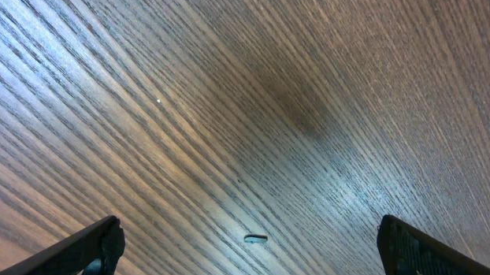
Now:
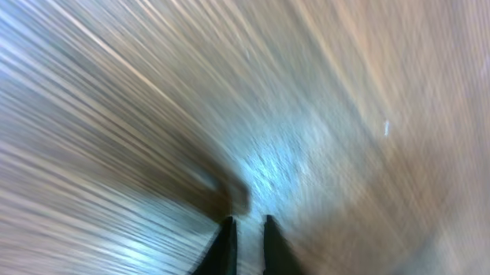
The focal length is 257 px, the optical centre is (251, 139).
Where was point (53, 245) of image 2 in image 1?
out of view
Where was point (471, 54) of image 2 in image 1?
out of view
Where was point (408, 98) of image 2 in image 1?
out of view
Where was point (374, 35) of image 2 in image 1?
out of view
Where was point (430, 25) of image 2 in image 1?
out of view
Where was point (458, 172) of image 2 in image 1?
out of view
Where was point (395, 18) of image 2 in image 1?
out of view
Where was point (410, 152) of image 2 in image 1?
out of view
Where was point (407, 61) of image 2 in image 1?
out of view
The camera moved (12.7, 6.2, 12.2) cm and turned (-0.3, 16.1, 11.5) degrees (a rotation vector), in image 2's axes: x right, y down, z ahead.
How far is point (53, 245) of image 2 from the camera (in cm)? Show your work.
Same point in image 1: out of view, so can't triangulate
Depth by eye ≈ 7.7 cm
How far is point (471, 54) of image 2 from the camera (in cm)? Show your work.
Same point in image 1: out of view, so can't triangulate
Depth by eye ≈ 11.7 cm
